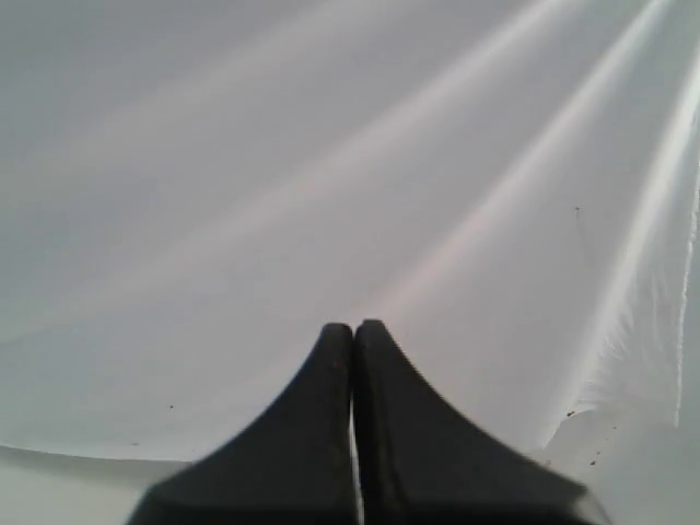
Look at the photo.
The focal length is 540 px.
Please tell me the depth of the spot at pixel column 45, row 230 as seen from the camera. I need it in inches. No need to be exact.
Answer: 25 inches.
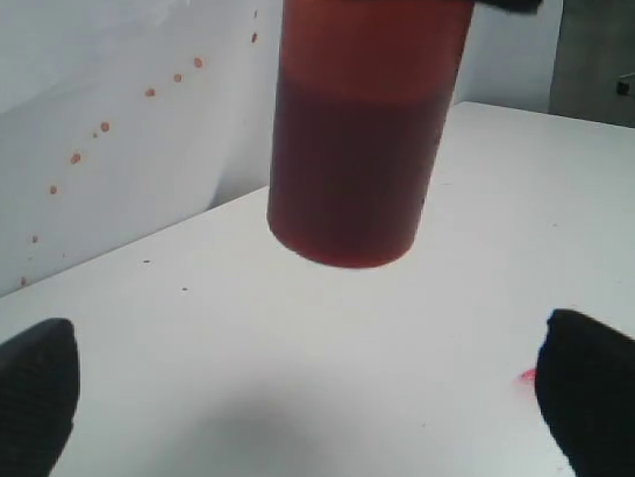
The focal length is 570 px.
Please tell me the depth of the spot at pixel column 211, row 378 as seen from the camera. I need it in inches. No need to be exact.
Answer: 12 inches.
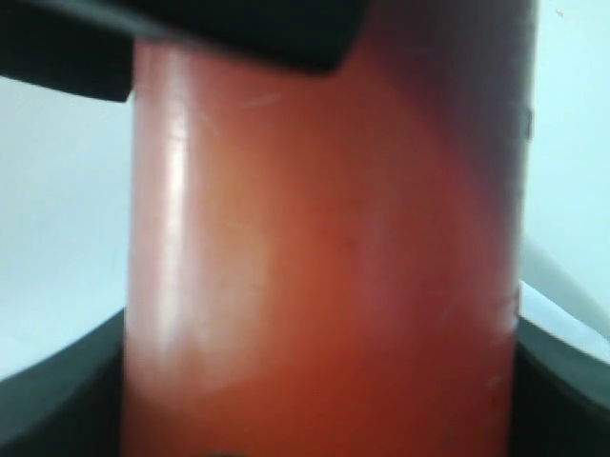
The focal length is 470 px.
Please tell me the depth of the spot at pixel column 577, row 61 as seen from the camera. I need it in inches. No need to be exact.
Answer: 10 inches.
